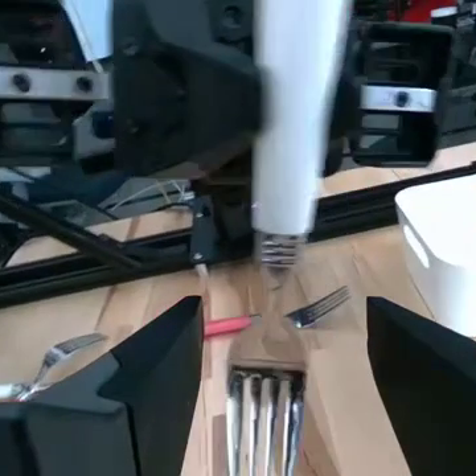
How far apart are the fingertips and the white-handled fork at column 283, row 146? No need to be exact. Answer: 4 centimeters
